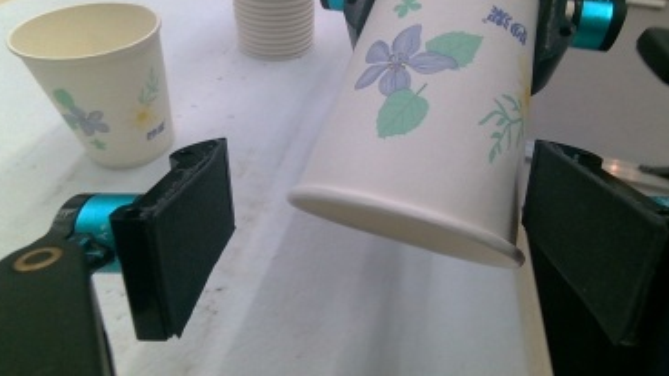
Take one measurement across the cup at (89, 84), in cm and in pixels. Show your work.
Physical size ≈ 9.3 cm
Edge pixels: (80, 7), (100, 163)
Apparent size = √((100 − 80)² + (163 − 7)²) = 157 px
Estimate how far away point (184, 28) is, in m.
0.399
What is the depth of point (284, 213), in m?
0.226
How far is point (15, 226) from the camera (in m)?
0.211
